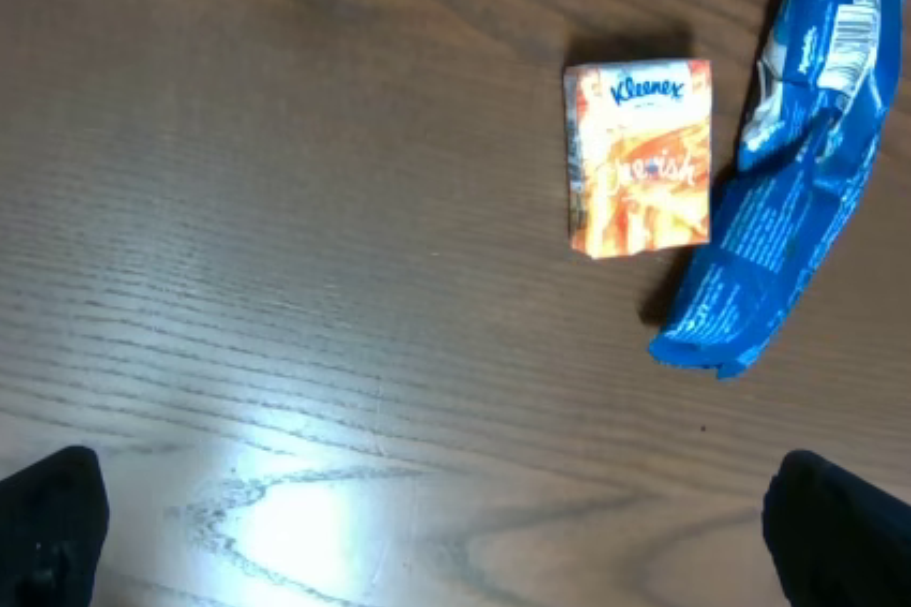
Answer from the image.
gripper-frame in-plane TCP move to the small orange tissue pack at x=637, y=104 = Right by 7.8 centimetres, up by 0.4 centimetres.
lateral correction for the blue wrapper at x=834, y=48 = Right.
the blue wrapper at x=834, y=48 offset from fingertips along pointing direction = 20.7 centimetres.
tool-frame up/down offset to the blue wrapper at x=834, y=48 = Up by 2.1 centimetres.
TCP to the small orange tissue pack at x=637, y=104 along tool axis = 18.6 centimetres.
